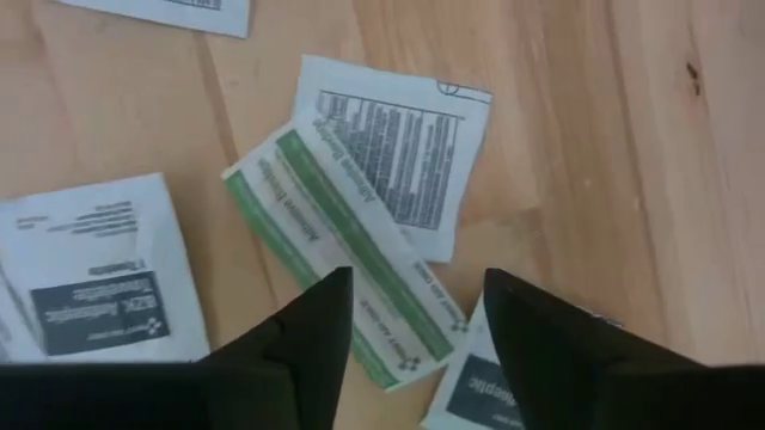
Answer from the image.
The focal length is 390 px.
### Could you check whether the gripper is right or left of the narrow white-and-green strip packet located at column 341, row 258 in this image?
right

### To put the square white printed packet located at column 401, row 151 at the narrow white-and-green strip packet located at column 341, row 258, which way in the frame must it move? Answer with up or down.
down

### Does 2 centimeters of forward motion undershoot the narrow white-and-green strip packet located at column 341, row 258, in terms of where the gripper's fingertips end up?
No.

